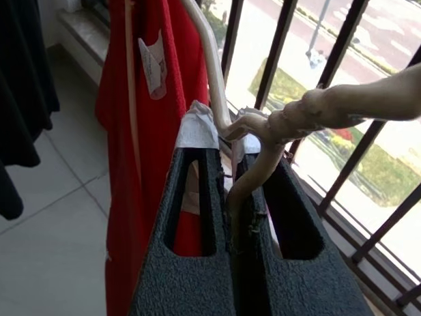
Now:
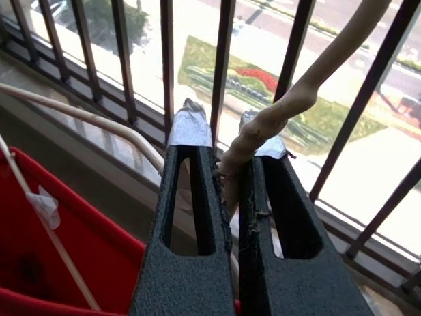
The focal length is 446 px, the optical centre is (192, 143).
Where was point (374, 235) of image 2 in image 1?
out of view
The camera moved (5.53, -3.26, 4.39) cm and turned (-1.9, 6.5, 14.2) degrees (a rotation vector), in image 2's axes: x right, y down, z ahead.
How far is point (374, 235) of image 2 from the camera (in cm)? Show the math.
Same point in image 1: out of view, so can't triangulate
Depth by eye ≈ 97.4 cm
